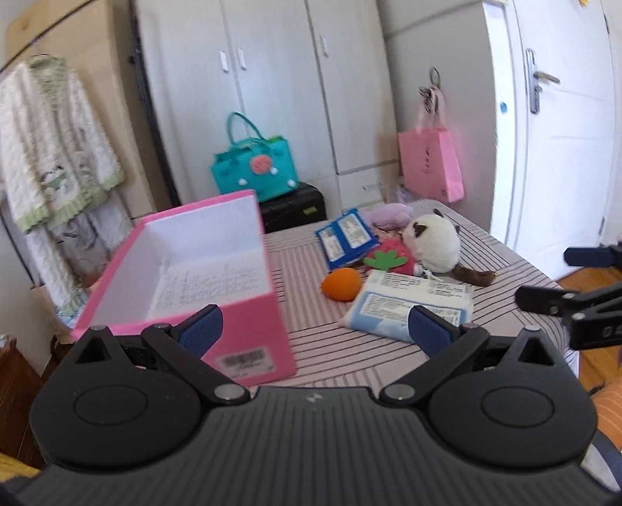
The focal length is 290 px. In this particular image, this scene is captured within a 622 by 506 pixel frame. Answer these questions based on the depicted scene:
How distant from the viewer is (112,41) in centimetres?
82.1

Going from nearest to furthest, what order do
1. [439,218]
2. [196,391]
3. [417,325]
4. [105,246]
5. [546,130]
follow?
[196,391] → [417,325] → [439,218] → [546,130] → [105,246]

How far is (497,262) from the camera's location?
1.196ft

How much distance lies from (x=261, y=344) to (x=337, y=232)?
0.269 meters

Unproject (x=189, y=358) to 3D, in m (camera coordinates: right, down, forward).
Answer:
(-0.035, 0.034, 0.073)

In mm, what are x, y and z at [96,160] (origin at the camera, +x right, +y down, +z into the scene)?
(-874, -323, 900)

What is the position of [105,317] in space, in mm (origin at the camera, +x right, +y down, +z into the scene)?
(-230, 85, 253)

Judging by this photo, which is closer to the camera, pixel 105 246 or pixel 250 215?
pixel 250 215

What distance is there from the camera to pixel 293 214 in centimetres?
108.8

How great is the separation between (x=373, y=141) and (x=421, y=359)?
1.212 metres

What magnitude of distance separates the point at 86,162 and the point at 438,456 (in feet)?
4.201

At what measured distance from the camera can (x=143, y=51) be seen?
2.745 feet

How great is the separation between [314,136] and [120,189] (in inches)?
36.71

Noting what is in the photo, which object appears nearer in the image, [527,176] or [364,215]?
[364,215]

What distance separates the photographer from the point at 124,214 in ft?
3.774

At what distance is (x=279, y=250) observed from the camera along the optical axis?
493mm

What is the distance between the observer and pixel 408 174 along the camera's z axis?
1.179m

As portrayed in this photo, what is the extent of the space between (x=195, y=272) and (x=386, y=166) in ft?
3.810

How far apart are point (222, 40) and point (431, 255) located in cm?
112.3

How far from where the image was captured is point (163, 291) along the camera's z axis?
419 mm

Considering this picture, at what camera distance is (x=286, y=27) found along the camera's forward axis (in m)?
0.968

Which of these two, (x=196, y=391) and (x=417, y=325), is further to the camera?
(x=417, y=325)

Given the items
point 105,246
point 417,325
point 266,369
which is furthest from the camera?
point 105,246
